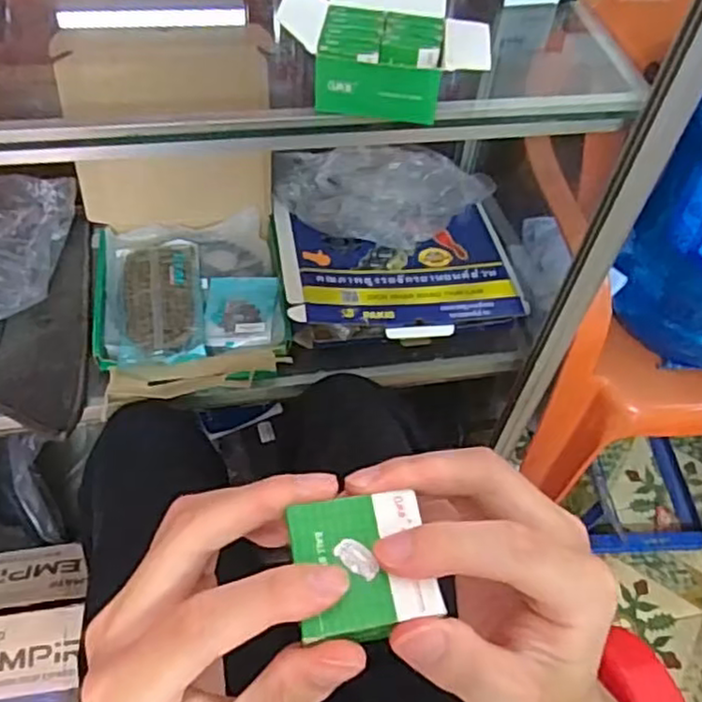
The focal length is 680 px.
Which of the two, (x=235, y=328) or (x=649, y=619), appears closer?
(x=235, y=328)

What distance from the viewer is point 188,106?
85.6 cm

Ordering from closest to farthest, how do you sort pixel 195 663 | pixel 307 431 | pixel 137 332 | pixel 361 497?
pixel 195 663, pixel 361 497, pixel 307 431, pixel 137 332

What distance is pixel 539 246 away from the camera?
0.982 metres

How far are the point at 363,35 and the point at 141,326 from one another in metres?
0.450

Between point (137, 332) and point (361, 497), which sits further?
point (137, 332)

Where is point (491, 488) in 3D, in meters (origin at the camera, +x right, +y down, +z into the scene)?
(0.050, 0.049, 0.243)

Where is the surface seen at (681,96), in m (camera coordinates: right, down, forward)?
(0.253, -0.195, 0.514)

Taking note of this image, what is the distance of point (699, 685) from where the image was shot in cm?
103.7

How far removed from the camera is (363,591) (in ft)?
0.713

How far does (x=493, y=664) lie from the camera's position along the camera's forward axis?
0.224 metres

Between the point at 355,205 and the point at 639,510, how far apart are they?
0.774m

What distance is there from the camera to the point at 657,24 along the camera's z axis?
2.064 feet

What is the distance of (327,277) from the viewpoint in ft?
2.726

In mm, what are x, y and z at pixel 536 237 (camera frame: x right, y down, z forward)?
(277, -169, 1007)

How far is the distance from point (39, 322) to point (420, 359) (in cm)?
46.4

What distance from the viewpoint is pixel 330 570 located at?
213 millimetres

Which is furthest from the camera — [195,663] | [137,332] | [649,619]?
[649,619]

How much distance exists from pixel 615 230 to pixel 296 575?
1.705 feet

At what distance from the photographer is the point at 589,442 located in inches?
35.07

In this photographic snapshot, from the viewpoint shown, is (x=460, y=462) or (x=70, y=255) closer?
(x=460, y=462)

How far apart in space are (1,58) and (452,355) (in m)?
0.687

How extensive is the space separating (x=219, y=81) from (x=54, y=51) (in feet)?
0.611
